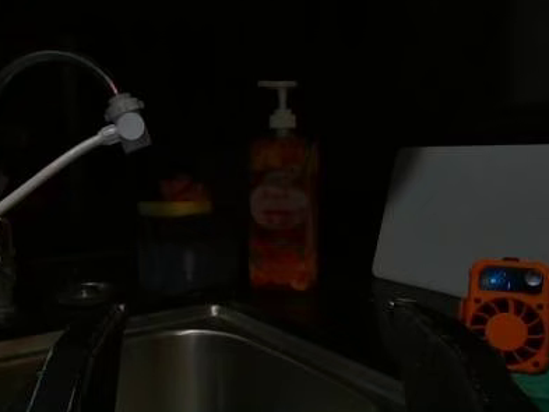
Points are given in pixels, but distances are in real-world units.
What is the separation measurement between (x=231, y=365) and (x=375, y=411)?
21.3 centimetres

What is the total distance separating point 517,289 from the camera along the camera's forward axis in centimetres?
45.0

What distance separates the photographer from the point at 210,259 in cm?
77.5

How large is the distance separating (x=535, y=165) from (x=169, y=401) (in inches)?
20.50

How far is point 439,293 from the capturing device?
74.4 cm

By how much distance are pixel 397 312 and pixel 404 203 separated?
0.735 meters

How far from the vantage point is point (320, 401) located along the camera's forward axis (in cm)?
55.4

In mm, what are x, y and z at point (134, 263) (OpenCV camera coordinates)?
(-198, 80, 781)

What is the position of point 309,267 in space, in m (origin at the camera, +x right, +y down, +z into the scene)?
(0.047, 0.081, 0.754)

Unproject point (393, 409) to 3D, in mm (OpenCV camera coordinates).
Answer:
(103, 177, 490)

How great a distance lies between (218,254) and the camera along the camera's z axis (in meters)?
0.783

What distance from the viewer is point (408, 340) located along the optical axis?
0.098 m

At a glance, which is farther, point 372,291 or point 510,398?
point 372,291

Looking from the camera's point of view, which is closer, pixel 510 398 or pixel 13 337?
pixel 510 398

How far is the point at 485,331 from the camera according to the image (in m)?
0.452

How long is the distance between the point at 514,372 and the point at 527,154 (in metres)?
0.345

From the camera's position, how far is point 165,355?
0.666m

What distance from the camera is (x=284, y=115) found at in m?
0.746

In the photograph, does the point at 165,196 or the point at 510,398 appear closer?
the point at 510,398

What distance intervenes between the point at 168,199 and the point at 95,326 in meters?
0.659

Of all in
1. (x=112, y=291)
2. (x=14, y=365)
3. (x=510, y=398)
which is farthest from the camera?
(x=112, y=291)

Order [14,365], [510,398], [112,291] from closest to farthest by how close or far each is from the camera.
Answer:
1. [510,398]
2. [14,365]
3. [112,291]

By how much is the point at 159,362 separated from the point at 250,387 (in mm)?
117
